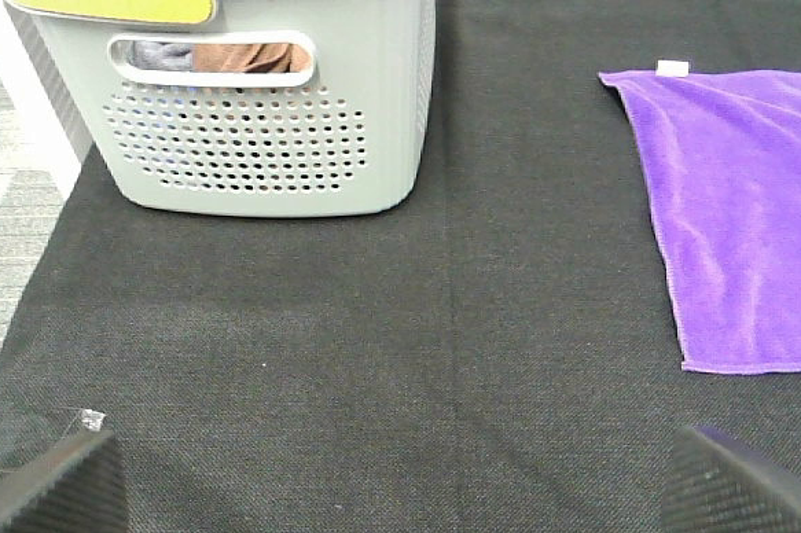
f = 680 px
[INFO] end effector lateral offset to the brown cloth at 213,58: 10.0 cm left
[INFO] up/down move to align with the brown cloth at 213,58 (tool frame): 6.3 cm up
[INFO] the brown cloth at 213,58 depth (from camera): 39.2 cm
